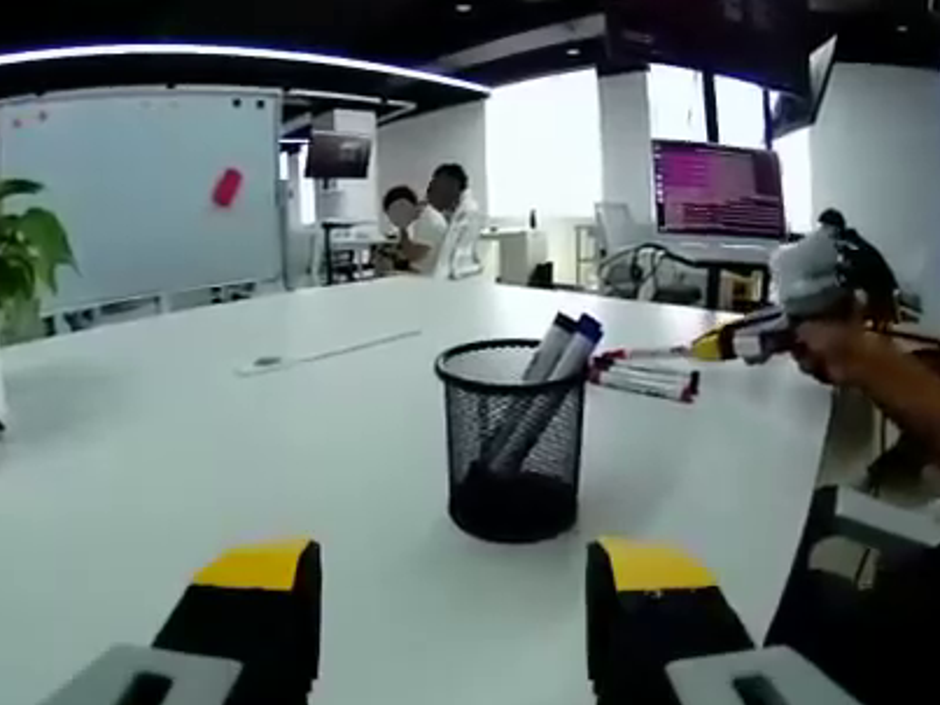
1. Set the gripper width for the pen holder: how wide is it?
About 7.4 cm.
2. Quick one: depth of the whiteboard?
About 112.4 cm.
